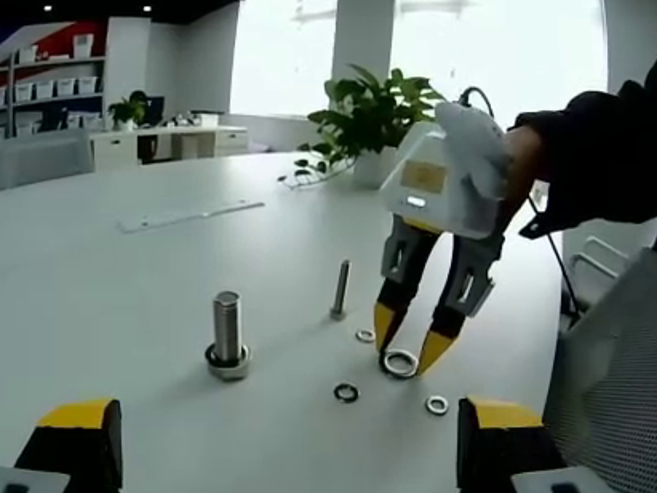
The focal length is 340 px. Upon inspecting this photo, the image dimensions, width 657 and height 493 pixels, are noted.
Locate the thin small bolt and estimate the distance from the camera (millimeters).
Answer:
[341,290], 320 millimeters

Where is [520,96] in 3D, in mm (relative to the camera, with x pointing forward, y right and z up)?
(2128, 1515, 1140)

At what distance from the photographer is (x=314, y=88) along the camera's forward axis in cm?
344.0

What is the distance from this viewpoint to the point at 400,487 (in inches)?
6.48

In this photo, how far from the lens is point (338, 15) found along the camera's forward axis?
2870 mm

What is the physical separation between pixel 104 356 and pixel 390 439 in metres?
0.230

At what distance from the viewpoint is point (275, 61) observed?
370.0cm

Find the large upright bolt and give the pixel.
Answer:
(229, 330)

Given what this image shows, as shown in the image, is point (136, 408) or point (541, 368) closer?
point (136, 408)

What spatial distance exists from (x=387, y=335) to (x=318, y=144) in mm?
756

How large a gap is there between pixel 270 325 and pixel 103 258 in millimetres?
258

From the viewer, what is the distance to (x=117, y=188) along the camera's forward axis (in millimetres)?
712

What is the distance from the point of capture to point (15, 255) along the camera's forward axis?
0.334 metres

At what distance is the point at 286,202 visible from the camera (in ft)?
2.354

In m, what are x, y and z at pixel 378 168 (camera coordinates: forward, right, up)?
(0.925, 0.142, 0.216)

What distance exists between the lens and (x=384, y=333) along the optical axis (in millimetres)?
273

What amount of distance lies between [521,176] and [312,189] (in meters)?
0.687

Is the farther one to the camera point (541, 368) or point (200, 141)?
point (200, 141)

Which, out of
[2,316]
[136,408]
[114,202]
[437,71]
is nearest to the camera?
[136,408]
